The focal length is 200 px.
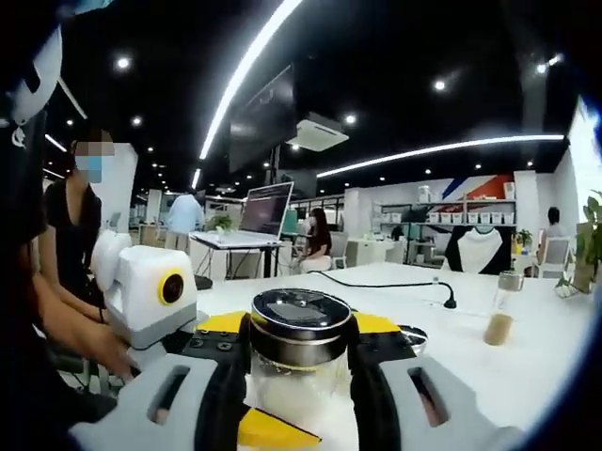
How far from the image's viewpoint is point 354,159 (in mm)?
4684

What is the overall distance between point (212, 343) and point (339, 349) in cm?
6.1

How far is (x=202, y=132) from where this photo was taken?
3.47 meters

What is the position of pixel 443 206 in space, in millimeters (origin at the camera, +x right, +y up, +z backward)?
(3706, 488, -4117)

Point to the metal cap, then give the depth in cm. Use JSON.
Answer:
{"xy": [301, 324], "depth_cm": 8.3}

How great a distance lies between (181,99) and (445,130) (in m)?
4.67

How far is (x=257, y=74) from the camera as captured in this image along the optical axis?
6.720 ft

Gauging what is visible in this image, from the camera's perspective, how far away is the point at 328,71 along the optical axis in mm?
1975

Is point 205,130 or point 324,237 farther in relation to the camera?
point 205,130

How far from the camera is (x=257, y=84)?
224.5cm

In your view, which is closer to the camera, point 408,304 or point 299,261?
point 408,304

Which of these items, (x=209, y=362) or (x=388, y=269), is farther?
(x=388, y=269)

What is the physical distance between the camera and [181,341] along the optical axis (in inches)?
4.69

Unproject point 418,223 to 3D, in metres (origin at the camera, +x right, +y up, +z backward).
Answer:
(2.228, 0.038, -3.256)

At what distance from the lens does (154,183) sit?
202.64 inches

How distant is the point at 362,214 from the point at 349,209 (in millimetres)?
430

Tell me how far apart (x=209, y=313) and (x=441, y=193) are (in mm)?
5740

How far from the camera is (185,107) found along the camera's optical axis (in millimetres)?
2578
